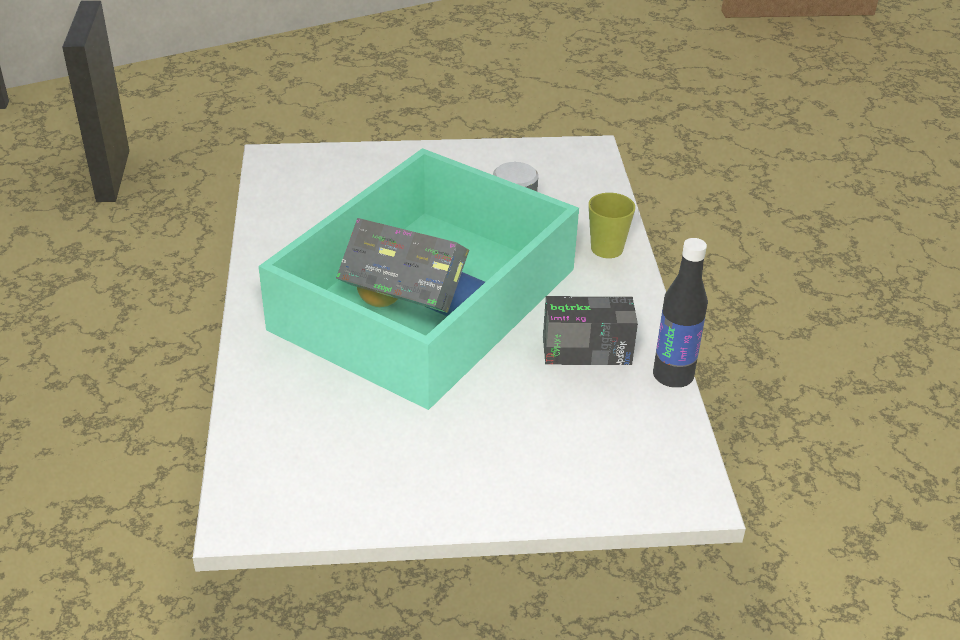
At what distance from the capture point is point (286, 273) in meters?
1.697

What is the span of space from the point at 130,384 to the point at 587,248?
1.265 meters

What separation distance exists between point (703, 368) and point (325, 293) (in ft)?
4.516

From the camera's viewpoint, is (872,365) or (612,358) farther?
(872,365)

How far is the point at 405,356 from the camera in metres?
1.625

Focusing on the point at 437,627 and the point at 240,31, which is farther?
the point at 240,31

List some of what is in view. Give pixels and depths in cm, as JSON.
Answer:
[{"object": "bottle", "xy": [682, 320], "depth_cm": 162.9}]

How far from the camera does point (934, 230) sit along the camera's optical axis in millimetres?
3278

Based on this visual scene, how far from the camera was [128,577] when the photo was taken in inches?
90.63

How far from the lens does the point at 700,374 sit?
2796mm

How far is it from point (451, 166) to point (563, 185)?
263mm

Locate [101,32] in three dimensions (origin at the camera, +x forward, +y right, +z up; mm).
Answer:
(3189, -1013, 770)

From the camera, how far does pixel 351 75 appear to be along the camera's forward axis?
389.0cm

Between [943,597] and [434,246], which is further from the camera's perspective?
[943,597]

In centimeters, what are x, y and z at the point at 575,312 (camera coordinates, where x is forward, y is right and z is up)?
(170.8, 13.7, 1.1)

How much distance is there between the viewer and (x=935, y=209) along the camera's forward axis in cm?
335.9

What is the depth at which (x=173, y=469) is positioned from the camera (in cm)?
252.3

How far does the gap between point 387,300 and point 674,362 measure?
0.439 metres
